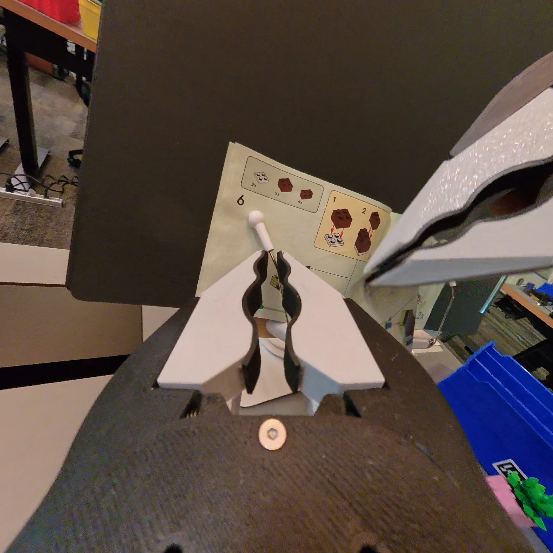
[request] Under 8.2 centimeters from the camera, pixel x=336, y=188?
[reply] No.
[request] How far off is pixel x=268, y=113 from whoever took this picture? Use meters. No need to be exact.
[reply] 0.12 meters.
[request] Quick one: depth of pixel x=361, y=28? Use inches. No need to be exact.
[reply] 5 inches.
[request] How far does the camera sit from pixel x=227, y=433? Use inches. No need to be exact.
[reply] 2 inches.
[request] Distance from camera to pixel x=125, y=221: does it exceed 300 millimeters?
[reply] No.
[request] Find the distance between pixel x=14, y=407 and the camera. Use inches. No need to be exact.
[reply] 7 inches.
